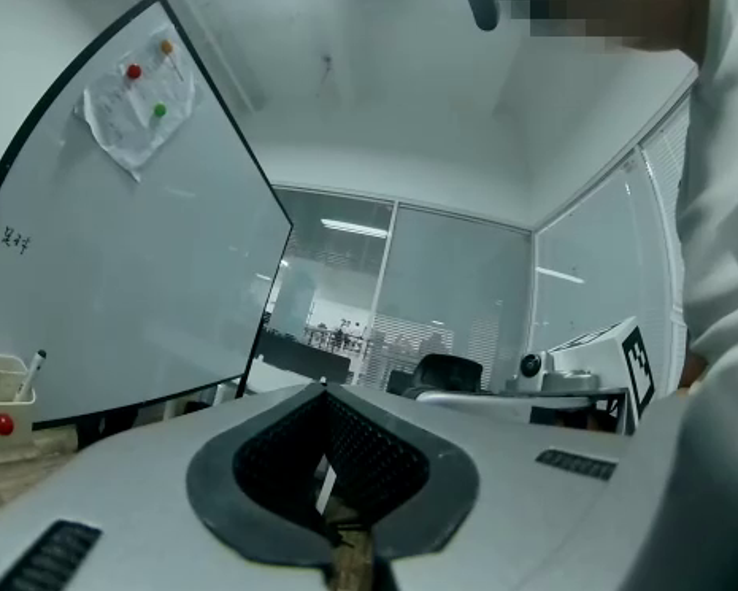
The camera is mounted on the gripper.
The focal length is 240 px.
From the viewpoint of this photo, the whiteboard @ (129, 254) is 0.35m away.
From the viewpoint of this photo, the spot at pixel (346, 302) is 1.94m away.
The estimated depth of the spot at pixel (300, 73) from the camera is 1.88m.
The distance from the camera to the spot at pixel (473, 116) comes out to 2.17m.
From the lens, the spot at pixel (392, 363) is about 1.87m away.
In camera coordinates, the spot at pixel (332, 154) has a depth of 2.10m.
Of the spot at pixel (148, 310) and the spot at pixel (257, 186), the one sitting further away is the spot at pixel (257, 186).
